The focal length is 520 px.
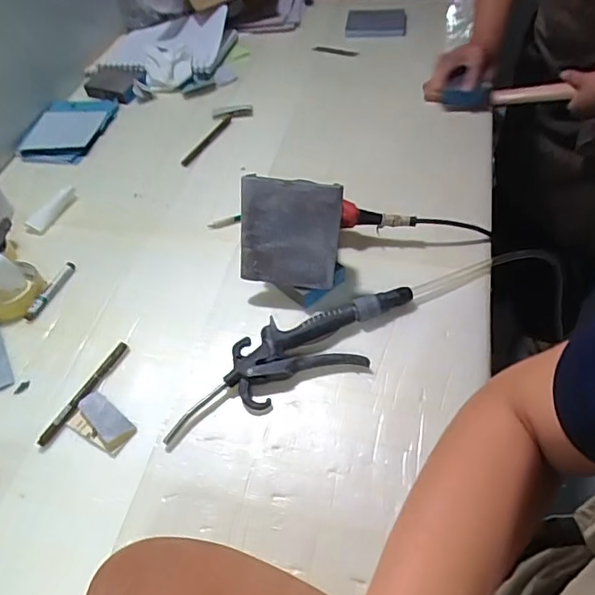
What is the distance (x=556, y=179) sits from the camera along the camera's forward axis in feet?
3.095

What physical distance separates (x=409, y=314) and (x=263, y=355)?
0.180 metres

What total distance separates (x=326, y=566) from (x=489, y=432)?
23.0 centimetres

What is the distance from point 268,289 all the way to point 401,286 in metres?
0.162

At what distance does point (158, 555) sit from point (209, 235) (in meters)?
0.452

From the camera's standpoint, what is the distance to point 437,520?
0.938ft

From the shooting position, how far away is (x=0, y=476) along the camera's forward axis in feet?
1.741

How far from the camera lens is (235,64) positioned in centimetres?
95.8

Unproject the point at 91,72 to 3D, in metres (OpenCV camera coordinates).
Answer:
(-0.415, -0.452, 1.043)

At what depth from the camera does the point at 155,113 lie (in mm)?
910

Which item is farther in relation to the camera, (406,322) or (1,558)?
(406,322)

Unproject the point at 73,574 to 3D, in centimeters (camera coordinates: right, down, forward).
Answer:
(-20.3, 25.1, 47.0)

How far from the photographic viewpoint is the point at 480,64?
76.9 centimetres

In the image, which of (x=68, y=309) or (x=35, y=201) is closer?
(x=68, y=309)

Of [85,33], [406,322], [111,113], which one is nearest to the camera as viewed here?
[406,322]

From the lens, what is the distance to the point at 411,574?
0.274 m

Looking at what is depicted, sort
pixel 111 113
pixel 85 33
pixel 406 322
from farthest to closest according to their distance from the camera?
pixel 85 33
pixel 111 113
pixel 406 322

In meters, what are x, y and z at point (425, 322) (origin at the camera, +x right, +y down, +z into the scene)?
(0.148, 0.029, 0.601)

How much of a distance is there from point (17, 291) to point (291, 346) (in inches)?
15.52

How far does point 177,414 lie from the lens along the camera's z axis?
0.563m

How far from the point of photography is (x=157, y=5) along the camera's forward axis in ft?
3.634

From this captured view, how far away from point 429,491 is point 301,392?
0.274 meters

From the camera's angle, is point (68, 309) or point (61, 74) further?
point (61, 74)
